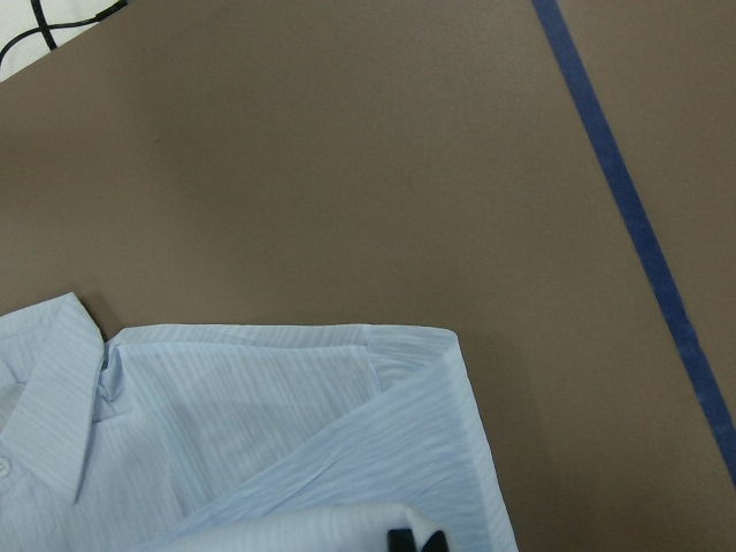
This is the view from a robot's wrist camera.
Query: Please tell me the depth of the point at 285,129 as seen from the camera.
A. 51 cm
B. 29 cm
Result: B
Query: Is the point at 620,251 further away from the camera than the point at 53,46?
A. Yes
B. No
Result: B
Query: Compared with the point at 30,196, is the point at 703,395 closer to the camera?
A. No
B. Yes
Result: B
Query: How far away from the viewer does the point at 650,73 sit?
A. 50 cm
B. 25 cm
Result: B
Query: how far away is the point at 174,98 from the camera in this shot
A. 30 cm
B. 129 cm
C. 63 cm
D. 15 cm
Result: A
